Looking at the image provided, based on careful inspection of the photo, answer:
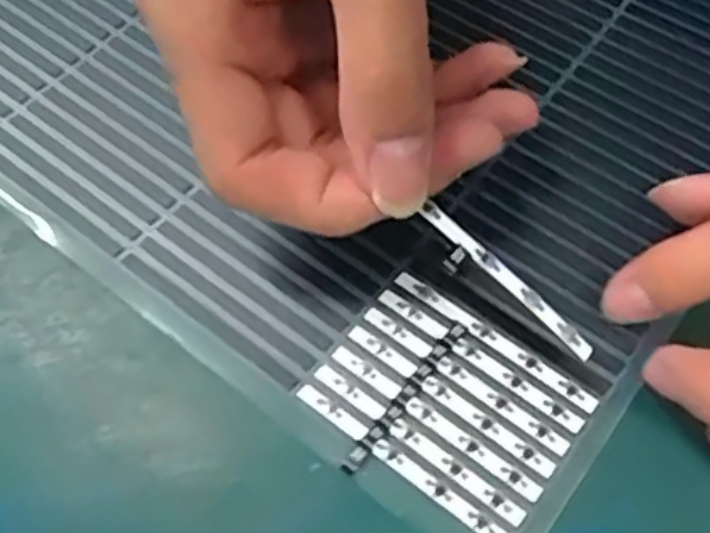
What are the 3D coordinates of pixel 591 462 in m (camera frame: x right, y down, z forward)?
(0.057, 0.046, 0.190)

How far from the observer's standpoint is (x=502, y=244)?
8.71 inches

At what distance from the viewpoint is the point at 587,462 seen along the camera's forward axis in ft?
0.62

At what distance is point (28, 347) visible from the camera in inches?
8.52

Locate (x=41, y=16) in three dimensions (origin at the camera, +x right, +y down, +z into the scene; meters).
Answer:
(-0.102, -0.082, 0.272)

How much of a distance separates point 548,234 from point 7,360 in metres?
0.15

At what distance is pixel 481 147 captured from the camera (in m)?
0.20

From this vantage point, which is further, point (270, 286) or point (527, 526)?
point (270, 286)

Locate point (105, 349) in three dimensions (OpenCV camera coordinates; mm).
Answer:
(-63, 21, 214)

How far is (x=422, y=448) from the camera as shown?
19.4 centimetres

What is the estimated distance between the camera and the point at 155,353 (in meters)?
0.21

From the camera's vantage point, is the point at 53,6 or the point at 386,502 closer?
the point at 386,502

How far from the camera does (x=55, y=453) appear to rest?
7.95 inches

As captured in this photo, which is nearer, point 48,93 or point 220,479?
point 220,479

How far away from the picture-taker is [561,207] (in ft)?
0.74

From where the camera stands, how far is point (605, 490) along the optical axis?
187 millimetres

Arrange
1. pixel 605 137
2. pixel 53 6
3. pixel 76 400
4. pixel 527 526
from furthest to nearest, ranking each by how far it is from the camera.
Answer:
pixel 53 6 > pixel 605 137 > pixel 76 400 > pixel 527 526

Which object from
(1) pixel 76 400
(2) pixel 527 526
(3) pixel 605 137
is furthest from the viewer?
(3) pixel 605 137

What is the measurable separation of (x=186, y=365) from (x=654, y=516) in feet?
0.39

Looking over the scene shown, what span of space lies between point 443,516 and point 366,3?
117 millimetres

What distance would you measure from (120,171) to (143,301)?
0.04 metres

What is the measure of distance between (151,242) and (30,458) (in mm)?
62

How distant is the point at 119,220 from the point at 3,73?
0.234 feet
